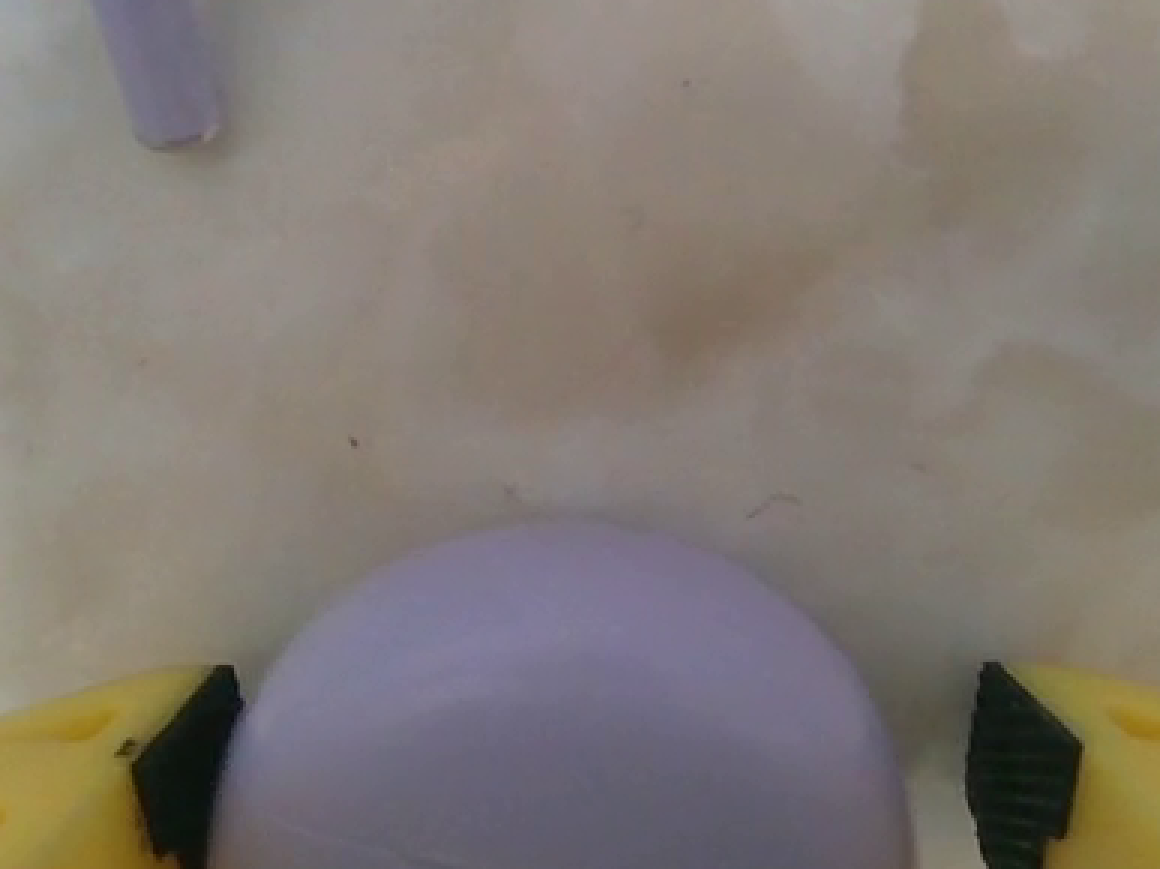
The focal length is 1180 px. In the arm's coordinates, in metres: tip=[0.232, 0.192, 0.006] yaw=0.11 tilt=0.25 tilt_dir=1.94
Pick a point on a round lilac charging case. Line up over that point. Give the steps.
Round lilac charging case: at (559, 762)
Where the gripper would land: (614, 724)
Gap right in the picture ≈ -0.002 m
Gap up in the picture ≈ 0.008 m (as if seen from straight overhead; perspective puts the point's pixel below the landing spot)
Picture right, in the arm's axes = (cos(yaw), sin(yaw)) = (cos(0.11), sin(0.11)) = (0.994, 0.110)
Picture up, in the arm's axes = (-sin(yaw), cos(yaw)) = (-0.110, 0.994)
Move = gap right × picture right + gap up × picture up = -0.002 × (0.994, 0.110) + 0.008 × (-0.110, 0.994) = (-0.003, 0.008) m
Goal = tip + move = (0.232, 0.192) + (-0.003, 0.008) = (0.229, 0.200) m
Length of the move = √((-0.003)² + 0.008²) = 0.009 m
Already lined up (within 0.02 m)? 0.009 < 0.02, so yes
